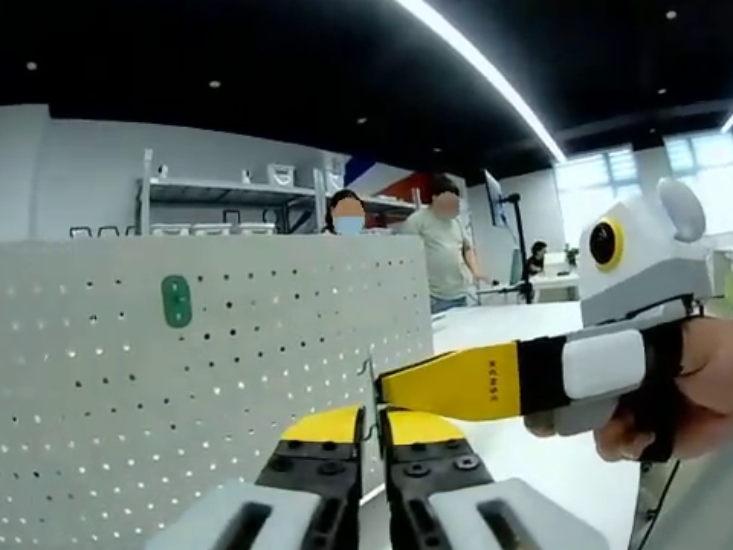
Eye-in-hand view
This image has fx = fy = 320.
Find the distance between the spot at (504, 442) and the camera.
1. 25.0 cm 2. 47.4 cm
2. 47.4 cm
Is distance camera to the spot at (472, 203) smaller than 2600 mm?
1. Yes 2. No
2. No
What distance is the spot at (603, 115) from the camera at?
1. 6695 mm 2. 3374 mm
2. 3374 mm
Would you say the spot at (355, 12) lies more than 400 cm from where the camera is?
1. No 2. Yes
1. No
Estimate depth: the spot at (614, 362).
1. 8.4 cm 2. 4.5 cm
1. 8.4 cm
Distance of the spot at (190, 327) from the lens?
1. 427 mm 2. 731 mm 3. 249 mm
3. 249 mm
